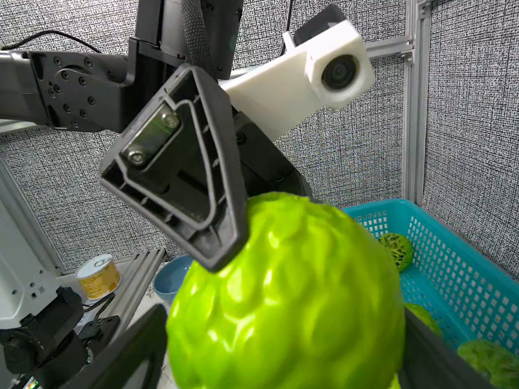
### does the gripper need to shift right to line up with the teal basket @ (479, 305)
yes

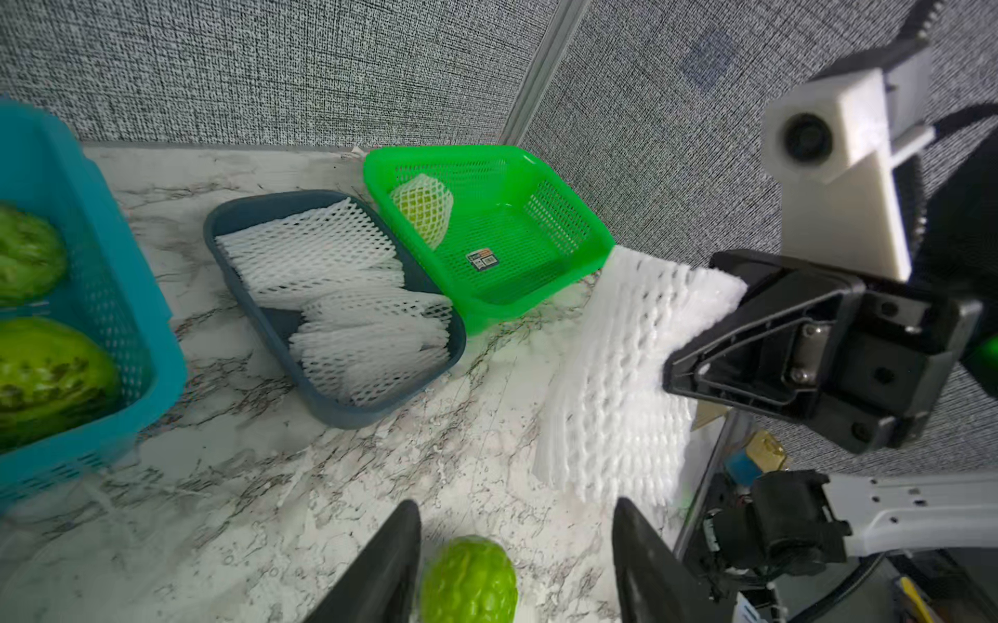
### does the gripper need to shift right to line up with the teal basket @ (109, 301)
no

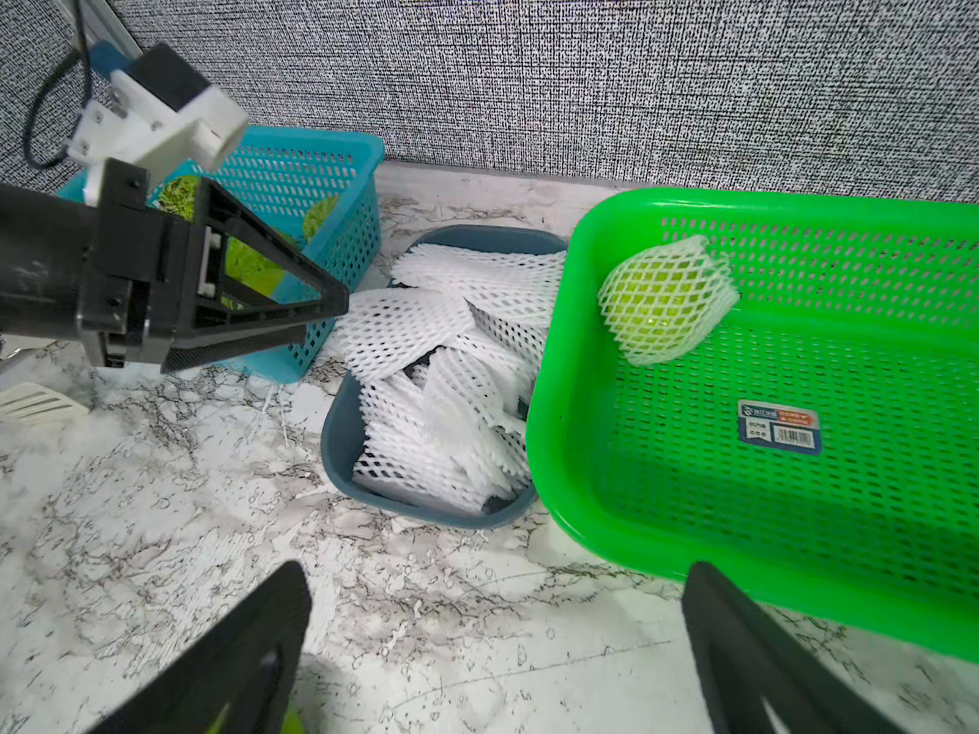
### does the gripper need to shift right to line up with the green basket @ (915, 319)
yes

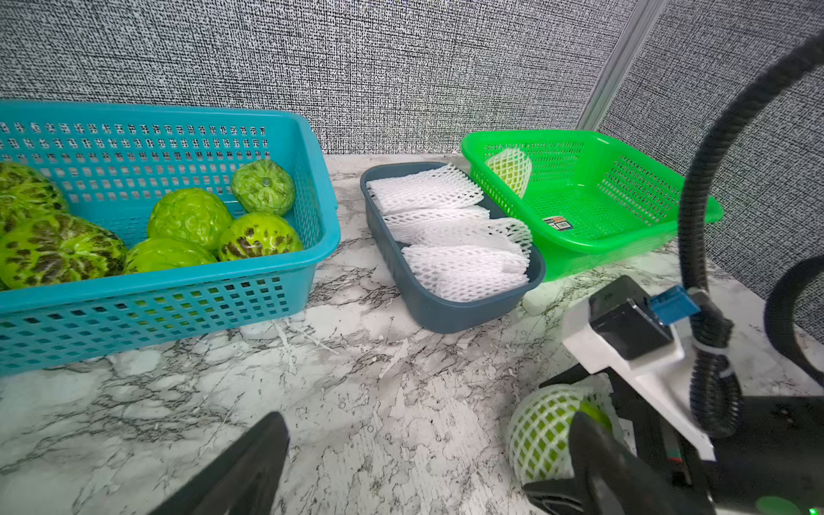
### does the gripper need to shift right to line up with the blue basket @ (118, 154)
no

